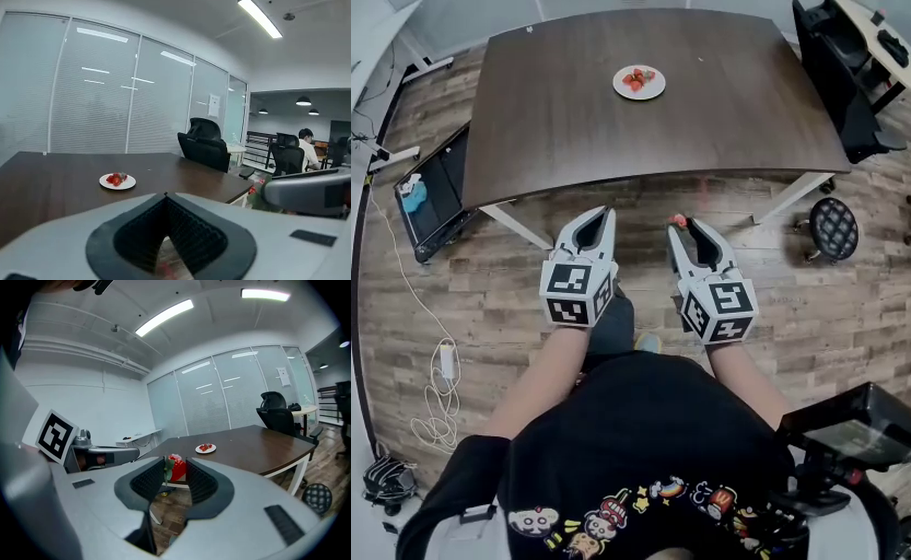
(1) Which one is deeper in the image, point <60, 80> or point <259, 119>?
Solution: point <259, 119>
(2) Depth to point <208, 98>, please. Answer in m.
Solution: 2.69
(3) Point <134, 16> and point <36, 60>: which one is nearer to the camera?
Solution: point <36, 60>
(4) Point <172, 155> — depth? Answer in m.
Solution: 1.25
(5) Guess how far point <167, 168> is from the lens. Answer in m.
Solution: 0.87
